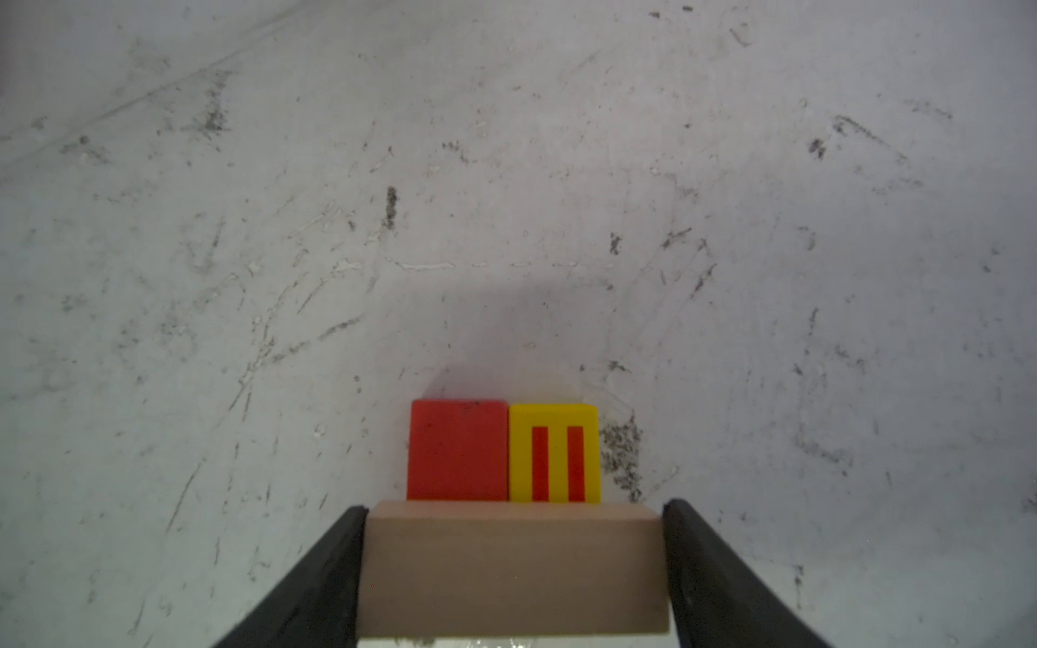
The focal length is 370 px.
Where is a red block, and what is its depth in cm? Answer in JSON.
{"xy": [457, 449], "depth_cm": 11.0}
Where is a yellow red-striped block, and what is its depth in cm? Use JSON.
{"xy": [554, 451], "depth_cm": 11.2}
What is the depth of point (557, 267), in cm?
13.5
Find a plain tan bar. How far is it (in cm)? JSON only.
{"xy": [513, 573], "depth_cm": 8.8}
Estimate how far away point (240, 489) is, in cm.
11.7
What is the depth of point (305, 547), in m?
0.116
